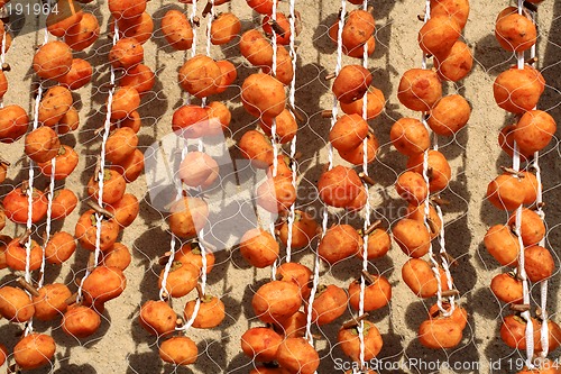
Going straight from the peeled persimmon at (370,103) to the white string at (543,240) covers 0.9 feet.
The distance between the lens and the peeled persimmon at (370,103) is 4.9 feet.
Seen from the camera, the white string at (543,240) lies at a depth of 4.8 feet.
The point at (121,60) lies at a distance from the point at (268,60) of about 0.7 feet.
The distance of the point at (515,84) from the point at (391,170) is about 0.8 feet.
The scene depth at the point at (515,84) is 4.7 feet.
From the lens, the point at (268,60) is about 4.9 feet away.
The distance between the lens and the point at (121,60) is 5.0 feet.
